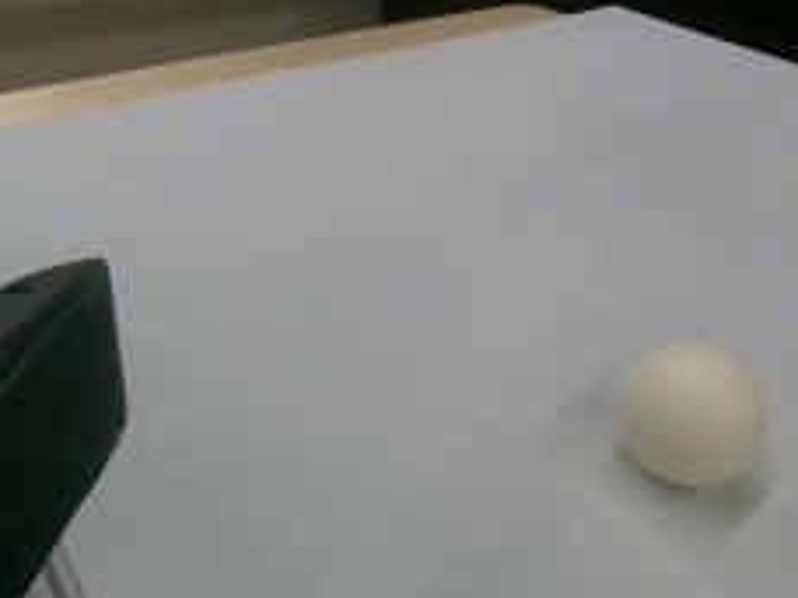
will need to grip the ball, how wide is it
Reply in plain English.

Somewhere near 4 centimeters.

